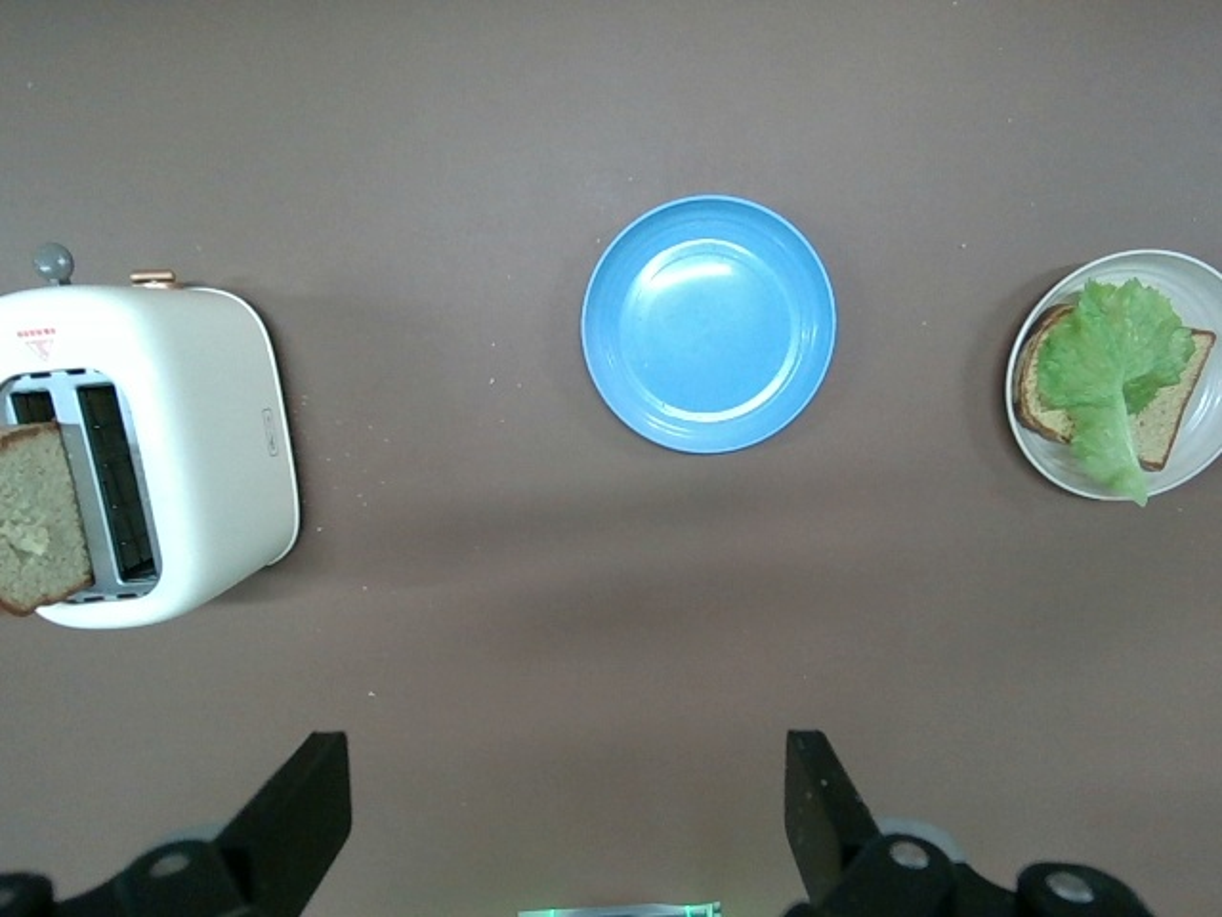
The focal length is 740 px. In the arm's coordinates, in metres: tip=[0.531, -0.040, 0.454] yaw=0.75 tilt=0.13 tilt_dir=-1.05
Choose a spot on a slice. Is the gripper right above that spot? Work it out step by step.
Slice: pixel (44, 554)
Spot straight below the gripper: (620, 421)
Gap right in the image: about -0.347 m
Gap up in the image: about -0.045 m
Image right, in the arm's axes = (cos(yaw), sin(yaw)) = (cos(0.75), sin(0.75)) = (0.732, 0.682)
Image up, in the arm's axes = (-sin(yaw), cos(yaw)) = (-0.682, 0.732)
Move = gap right * image right + gap up * image up = -0.347 * (0.732, 0.682) + (-0.045) * (-0.682, 0.732) = (-0.223, -0.270) m
Goal = tip + move = (0.531, -0.040) + (-0.223, -0.270) = (0.308, -0.310) m
Length of the move = sqrt((-0.223)^2 + (-0.270)^2) = 0.350 m
Lined up (within 0.02 m)? 0.350 >= 0.02, so no
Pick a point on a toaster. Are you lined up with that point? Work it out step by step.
Toaster: pixel (155, 373)
Spot straight below the gripper: (620, 421)
Gap right in the image: about -0.285 m
Gap up in the image: about 0.061 m
Image right, in the arm's axes = (cos(yaw), sin(yaw)) = (cos(0.75), sin(0.75)) = (0.732, 0.682)
Image up, in the arm's axes = (-sin(yaw), cos(yaw)) = (-0.682, 0.732)
Move = gap right * image right + gap up * image up = -0.285 * (0.732, 0.682) + 0.061 * (-0.682, 0.732) = (-0.250, -0.150) m
Goal = tip + move = (0.531, -0.040) + (-0.250, -0.150) = (0.281, -0.190) m
Length of the move = sqrt((-0.250)^2 + (-0.150)^2) = 0.292 m
Lined up (within 0.02 m)? 0.292 >= 0.02, so no
